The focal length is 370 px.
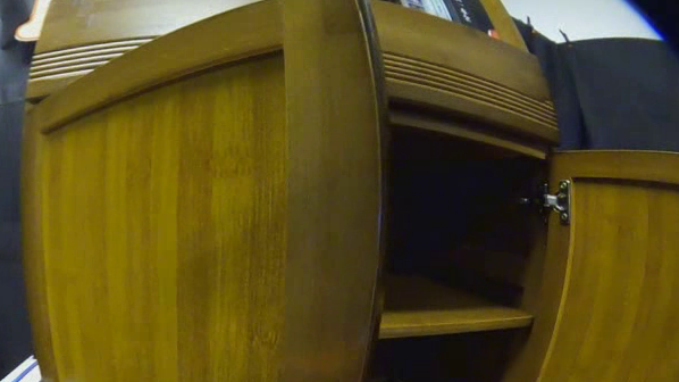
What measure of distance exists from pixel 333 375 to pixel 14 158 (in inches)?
27.39

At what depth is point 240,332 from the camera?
0.120 metres

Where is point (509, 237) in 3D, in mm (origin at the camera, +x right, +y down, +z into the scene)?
(227, 49, 441)

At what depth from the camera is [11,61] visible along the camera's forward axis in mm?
479

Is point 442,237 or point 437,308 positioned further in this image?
point 442,237

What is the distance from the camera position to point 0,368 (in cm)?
37.7

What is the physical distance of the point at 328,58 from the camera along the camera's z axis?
11.6 cm

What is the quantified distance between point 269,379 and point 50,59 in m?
0.316

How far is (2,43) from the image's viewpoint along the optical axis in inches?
18.39

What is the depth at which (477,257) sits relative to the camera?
0.500 m

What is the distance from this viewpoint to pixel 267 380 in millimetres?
114

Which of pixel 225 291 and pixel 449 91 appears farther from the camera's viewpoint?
pixel 449 91

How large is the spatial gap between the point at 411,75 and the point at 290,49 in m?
0.233

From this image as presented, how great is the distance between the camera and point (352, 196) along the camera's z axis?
10.9 centimetres

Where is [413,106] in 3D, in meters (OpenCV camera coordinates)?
(0.069, -0.086, 0.313)
